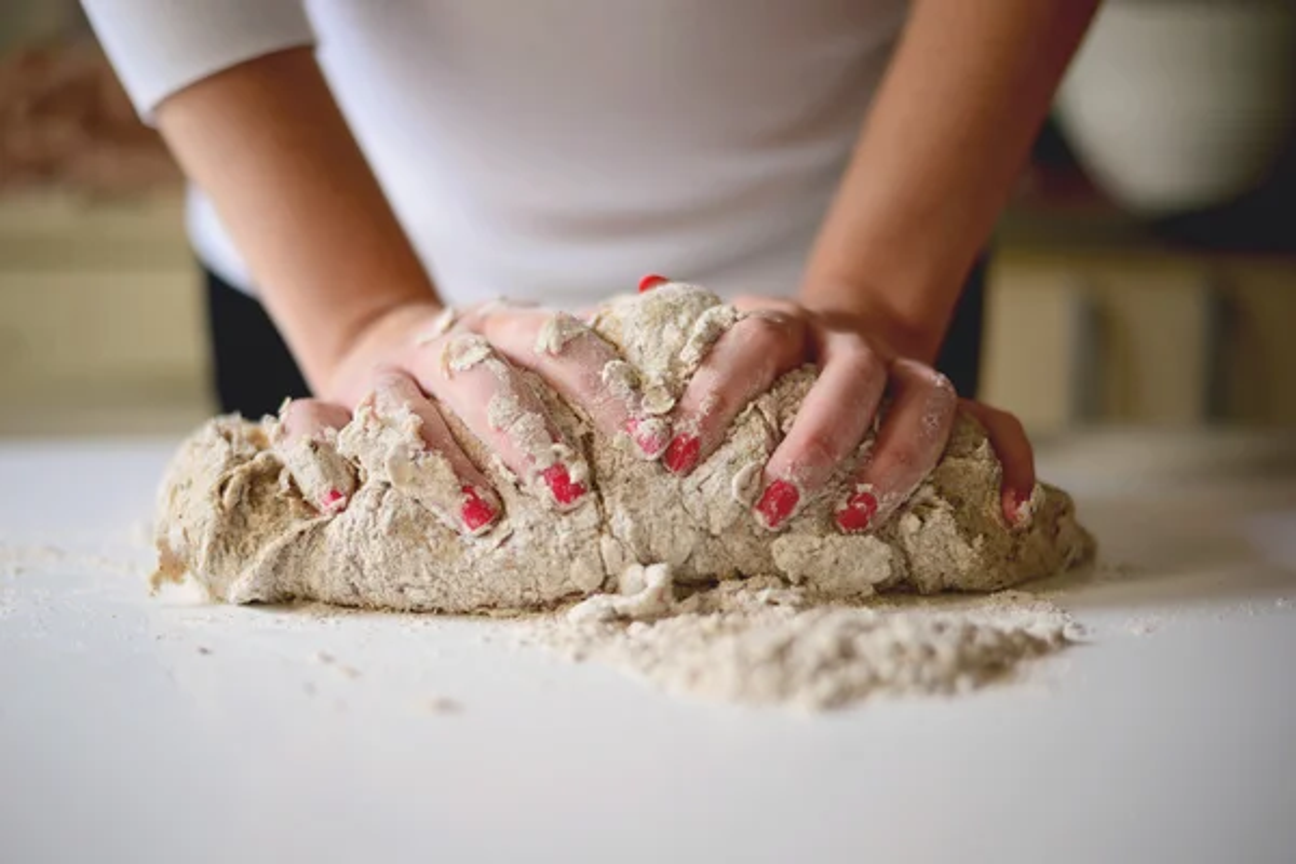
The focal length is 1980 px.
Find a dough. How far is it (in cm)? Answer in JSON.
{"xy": [610, 523], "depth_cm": 80.3}
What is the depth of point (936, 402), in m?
0.825
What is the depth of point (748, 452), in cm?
80.6
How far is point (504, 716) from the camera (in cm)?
69.1
